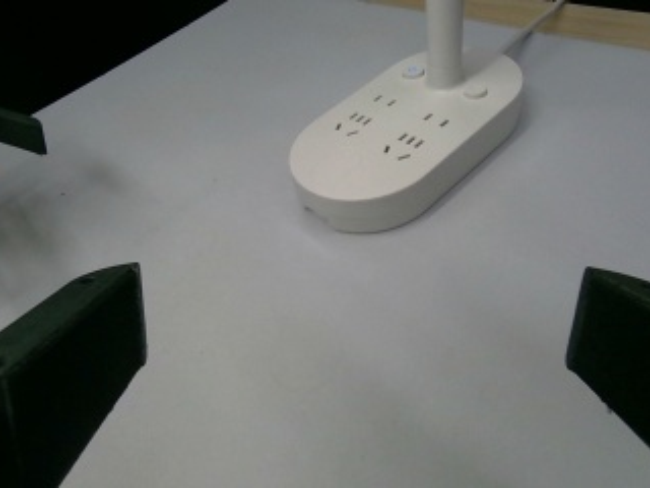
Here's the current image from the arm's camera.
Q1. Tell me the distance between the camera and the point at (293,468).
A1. Approximately 19.6 cm.

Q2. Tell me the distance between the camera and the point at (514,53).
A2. Approximately 36.1 cm.

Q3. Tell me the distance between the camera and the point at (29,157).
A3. Approximately 42.8 cm.

